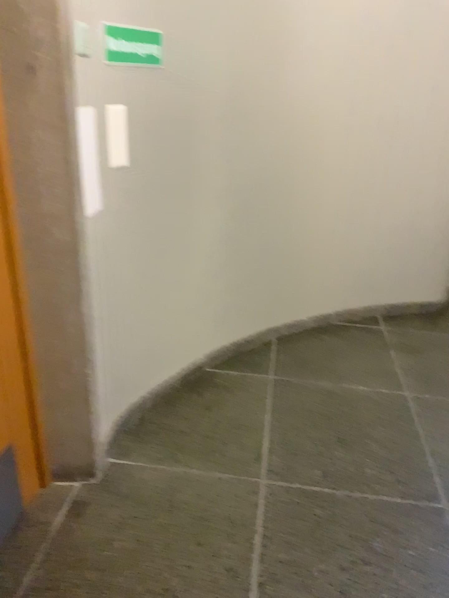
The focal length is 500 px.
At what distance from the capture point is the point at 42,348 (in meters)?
1.62

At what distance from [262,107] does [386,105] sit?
2.78ft

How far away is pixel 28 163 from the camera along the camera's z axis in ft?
4.54

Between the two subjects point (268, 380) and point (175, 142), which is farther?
point (268, 380)

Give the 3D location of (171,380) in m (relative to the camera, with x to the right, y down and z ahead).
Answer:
(-0.26, 0.44, 2.44)

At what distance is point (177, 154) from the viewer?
2.05 m

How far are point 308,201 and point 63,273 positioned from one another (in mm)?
1635

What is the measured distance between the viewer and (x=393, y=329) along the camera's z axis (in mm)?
3137

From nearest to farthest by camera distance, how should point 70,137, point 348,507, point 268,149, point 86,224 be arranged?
point 70,137, point 86,224, point 348,507, point 268,149

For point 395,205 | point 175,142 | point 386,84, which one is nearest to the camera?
point 175,142

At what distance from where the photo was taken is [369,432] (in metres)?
2.19

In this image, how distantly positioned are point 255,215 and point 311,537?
1520 millimetres

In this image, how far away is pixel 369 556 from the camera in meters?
1.61

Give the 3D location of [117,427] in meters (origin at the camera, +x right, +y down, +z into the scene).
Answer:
(-0.45, 0.58, 2.11)

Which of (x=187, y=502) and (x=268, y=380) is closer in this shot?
(x=187, y=502)

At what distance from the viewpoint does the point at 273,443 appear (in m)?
2.08

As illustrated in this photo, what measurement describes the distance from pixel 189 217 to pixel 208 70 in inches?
24.2

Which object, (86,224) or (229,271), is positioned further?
(229,271)

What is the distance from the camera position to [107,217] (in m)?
1.78

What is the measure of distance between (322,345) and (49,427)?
165 cm

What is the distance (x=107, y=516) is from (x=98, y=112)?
1.36m

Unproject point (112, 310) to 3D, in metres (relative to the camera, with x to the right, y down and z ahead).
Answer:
(-0.44, 0.07, 1.94)

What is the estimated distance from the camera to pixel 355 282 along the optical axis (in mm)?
3176
